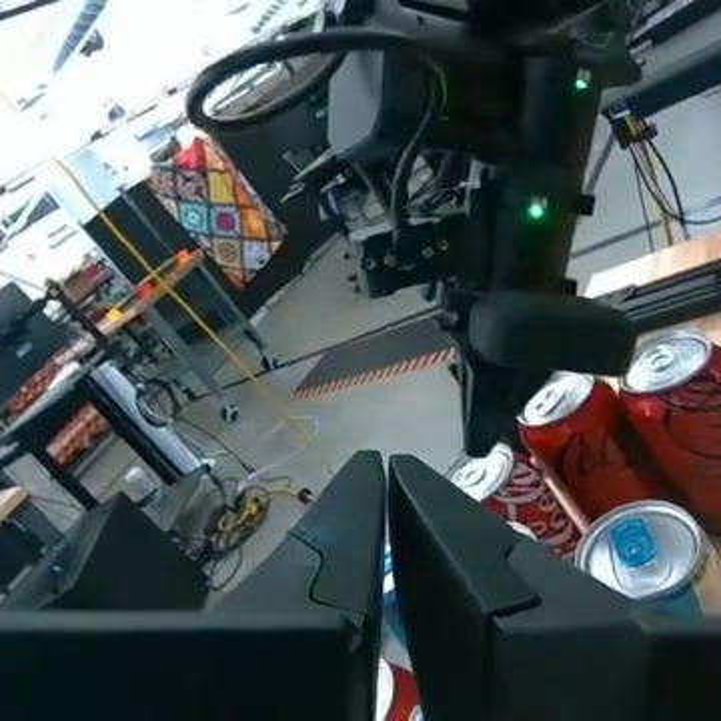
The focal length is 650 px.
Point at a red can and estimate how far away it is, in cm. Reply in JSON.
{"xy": [571, 417], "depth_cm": 38.8}
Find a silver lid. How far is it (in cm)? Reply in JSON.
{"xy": [673, 353], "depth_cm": 36.6}
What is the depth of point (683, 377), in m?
0.348
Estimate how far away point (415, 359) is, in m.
3.272
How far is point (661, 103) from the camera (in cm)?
96.5
